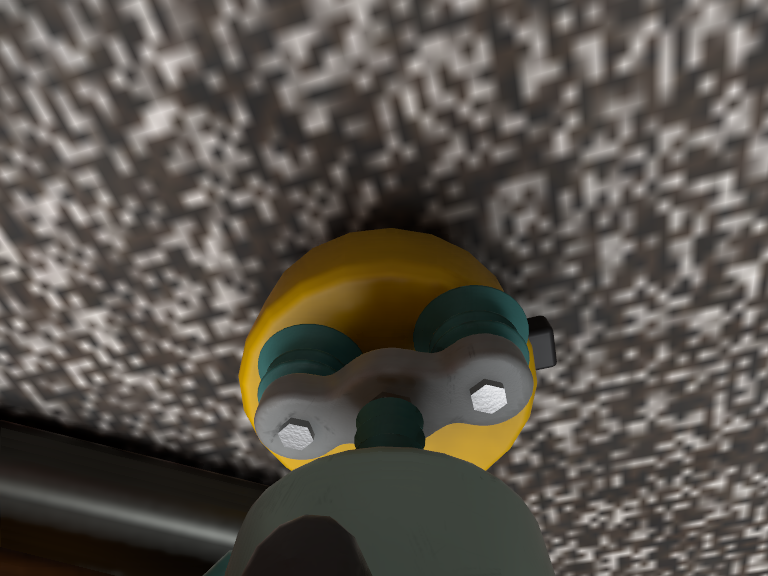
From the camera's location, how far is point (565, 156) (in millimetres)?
142

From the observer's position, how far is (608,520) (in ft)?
0.727

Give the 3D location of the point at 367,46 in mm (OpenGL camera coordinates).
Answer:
(-5, 70, -129)

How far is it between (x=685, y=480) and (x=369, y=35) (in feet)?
0.763

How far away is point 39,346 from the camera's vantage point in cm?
17.7

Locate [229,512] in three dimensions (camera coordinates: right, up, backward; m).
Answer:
(-0.065, -0.095, -0.187)

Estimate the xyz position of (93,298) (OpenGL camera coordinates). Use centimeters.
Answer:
(-10.9, -0.4, -16.7)

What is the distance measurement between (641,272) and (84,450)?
0.233 meters

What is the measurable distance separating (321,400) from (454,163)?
0.279 ft

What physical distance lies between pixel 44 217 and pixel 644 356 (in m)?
0.228

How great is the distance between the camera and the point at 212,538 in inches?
7.26

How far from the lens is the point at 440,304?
12.2 centimetres

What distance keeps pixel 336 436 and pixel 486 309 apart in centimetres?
5.1

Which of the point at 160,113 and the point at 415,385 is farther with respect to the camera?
the point at 160,113

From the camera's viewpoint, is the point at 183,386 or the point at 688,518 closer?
the point at 183,386

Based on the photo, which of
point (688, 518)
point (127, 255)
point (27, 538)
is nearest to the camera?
point (127, 255)

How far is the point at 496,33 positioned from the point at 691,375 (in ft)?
0.500

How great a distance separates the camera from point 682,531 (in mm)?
225

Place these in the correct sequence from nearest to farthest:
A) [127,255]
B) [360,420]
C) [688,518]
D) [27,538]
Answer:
[360,420], [127,255], [27,538], [688,518]

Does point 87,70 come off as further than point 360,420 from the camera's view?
Yes

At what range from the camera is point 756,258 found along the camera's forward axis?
6.20 inches

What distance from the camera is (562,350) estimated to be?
176 millimetres

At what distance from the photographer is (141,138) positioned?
0.141 meters
